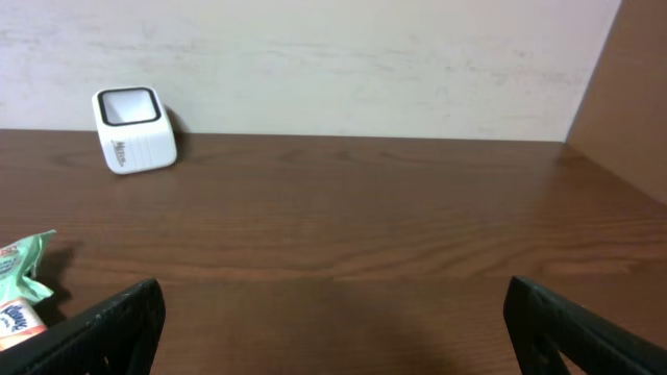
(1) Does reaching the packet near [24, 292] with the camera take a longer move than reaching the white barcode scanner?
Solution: no
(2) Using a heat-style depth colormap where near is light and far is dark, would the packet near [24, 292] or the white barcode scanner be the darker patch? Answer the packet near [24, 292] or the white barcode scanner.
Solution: the white barcode scanner
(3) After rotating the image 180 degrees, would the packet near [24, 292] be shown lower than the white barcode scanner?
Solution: no
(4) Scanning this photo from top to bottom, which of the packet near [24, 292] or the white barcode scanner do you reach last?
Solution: the packet
